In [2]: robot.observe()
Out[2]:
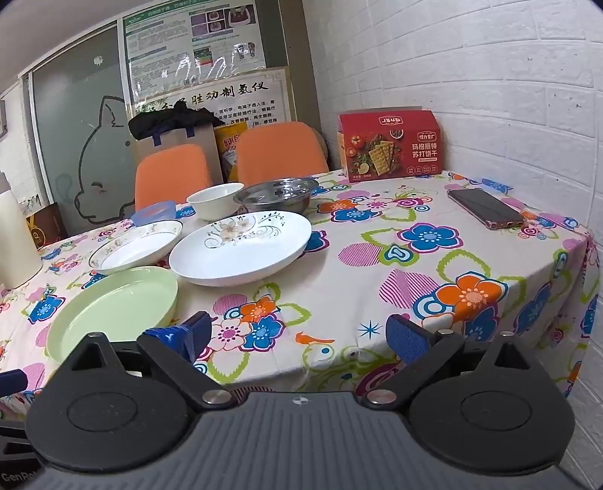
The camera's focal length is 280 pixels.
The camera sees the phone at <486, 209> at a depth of 35.7 centimetres.
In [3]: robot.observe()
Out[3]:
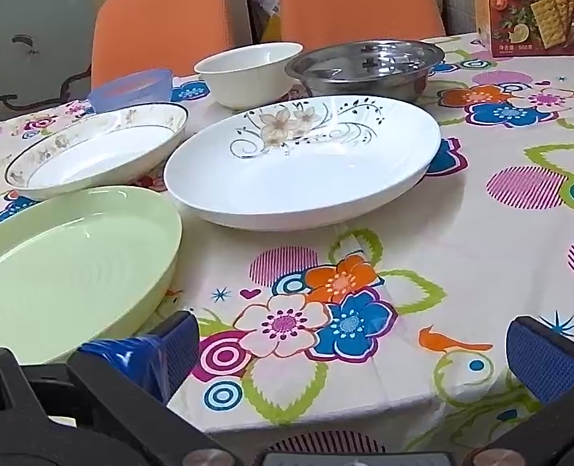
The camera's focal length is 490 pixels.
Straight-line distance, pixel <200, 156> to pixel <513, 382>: 25.7 centimetres.
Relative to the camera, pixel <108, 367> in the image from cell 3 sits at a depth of 8.5 centimetres.
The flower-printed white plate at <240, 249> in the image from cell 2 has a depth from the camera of 37.2 centimetres.
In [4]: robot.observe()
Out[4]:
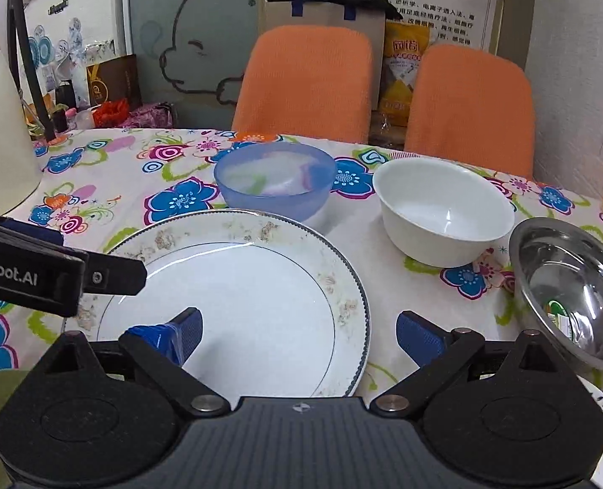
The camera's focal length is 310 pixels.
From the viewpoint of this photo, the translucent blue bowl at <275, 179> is 30.4 centimetres away.
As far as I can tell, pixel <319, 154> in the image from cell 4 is 27.2 centimetres from the camera.
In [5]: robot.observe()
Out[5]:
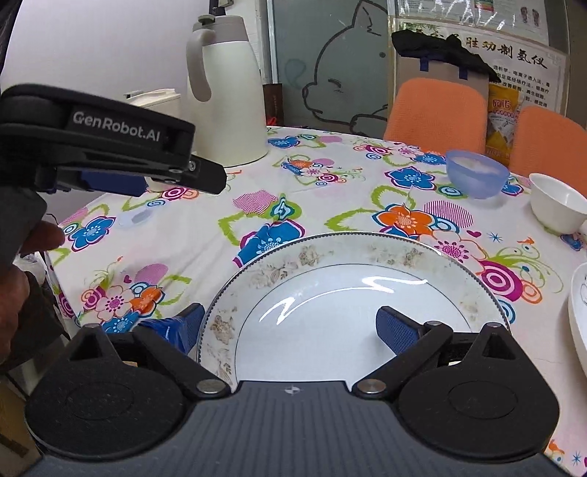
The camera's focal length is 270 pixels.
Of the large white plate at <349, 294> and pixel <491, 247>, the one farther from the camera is pixel <491, 247>.
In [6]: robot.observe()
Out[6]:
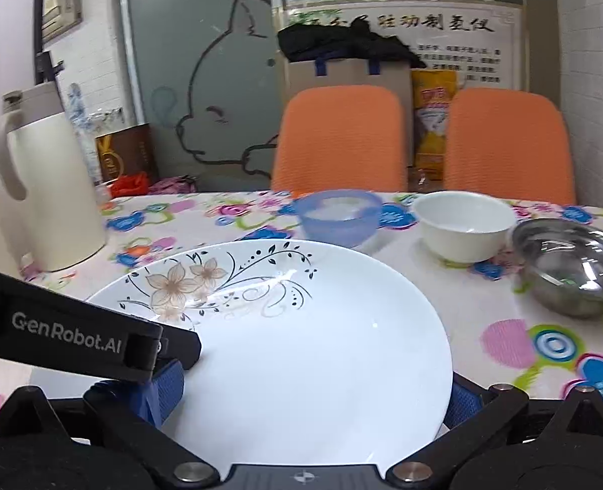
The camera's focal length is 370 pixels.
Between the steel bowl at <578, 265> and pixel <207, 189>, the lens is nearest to the steel bowl at <578, 265>.
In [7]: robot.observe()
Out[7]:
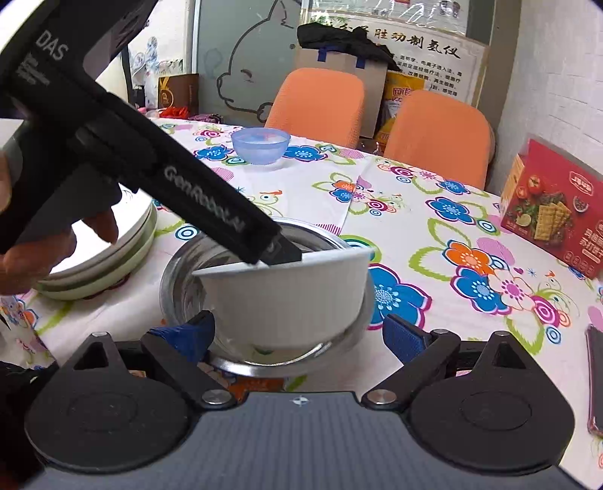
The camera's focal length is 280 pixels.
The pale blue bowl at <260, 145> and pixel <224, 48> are 153.6 centimetres apart.
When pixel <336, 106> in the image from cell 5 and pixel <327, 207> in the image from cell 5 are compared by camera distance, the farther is pixel <336, 106> in the image from cell 5.
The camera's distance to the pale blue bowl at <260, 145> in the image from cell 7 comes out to 40.5 centimetres.
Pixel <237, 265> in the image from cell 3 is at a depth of 26.6 centimetres.
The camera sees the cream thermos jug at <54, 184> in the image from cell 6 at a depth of 41.0 centimetres.
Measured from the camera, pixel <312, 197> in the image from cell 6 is 45.4 centimetres away.
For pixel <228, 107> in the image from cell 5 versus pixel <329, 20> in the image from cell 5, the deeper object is pixel <329, 20> in the image from cell 5.
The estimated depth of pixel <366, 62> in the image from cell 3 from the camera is 45.9 centimetres.
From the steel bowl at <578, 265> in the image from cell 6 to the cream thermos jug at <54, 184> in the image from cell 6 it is 61.2 centimetres.
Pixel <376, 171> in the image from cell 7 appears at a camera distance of 47.5 centimetres.
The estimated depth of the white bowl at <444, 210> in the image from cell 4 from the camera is 26.3 centimetres.
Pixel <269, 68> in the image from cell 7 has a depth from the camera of 139.4 centimetres.
